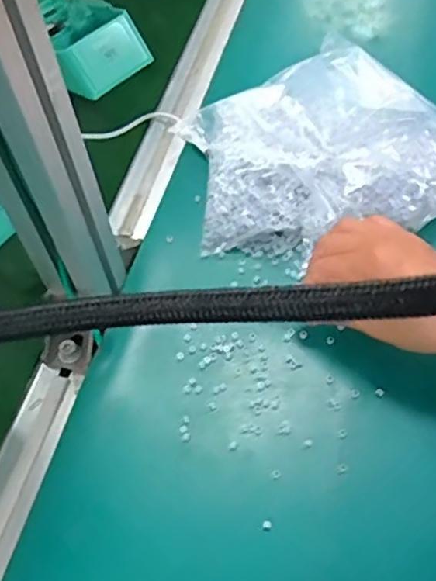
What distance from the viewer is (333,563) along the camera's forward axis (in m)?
0.345

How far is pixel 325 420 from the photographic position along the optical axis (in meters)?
0.395

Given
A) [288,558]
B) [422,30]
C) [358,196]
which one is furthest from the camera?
[422,30]

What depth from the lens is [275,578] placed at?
0.343 m

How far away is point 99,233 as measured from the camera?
0.395m

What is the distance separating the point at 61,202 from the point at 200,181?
0.651 feet

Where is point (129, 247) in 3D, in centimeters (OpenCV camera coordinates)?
(-6.9, -3.3, 48.1)

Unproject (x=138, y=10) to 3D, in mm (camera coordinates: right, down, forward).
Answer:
(-82, -293, 659)

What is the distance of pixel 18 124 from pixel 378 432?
11.02 inches

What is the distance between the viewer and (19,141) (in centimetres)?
30.2

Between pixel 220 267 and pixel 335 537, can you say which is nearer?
pixel 335 537

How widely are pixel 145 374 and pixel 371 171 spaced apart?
233mm

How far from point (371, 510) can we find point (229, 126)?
0.323 meters

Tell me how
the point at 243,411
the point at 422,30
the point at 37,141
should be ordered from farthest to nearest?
the point at 422,30 → the point at 243,411 → the point at 37,141

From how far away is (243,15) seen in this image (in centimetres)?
65.3

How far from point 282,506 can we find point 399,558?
0.077 metres

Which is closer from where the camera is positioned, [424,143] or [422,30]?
[424,143]

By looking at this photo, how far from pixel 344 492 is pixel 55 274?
236 mm

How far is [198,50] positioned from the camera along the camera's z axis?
2.041 feet

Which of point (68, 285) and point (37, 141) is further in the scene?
point (68, 285)

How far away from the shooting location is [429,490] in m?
0.364

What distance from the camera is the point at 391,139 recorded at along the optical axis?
0.480 m

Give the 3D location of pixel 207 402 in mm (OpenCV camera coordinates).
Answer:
(-7, 78, 404)
